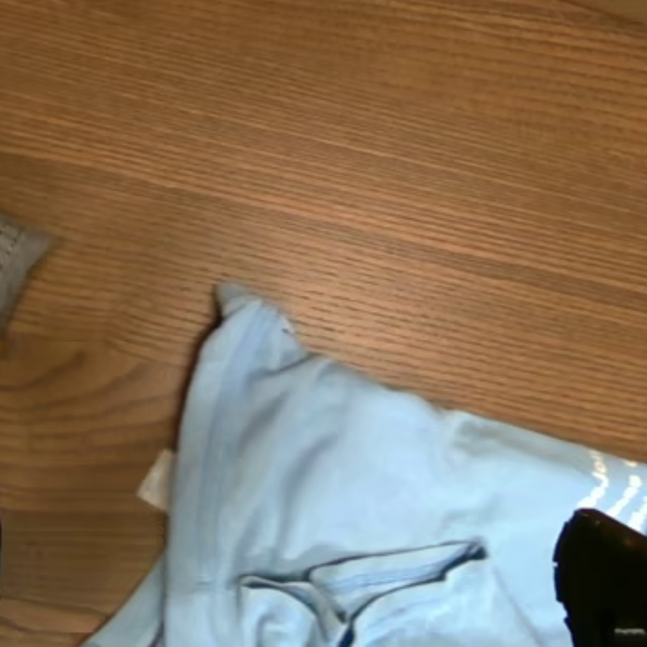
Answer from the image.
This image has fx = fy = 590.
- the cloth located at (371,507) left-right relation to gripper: Right
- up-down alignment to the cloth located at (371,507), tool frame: 14.0 cm down
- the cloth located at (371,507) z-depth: 29.3 cm
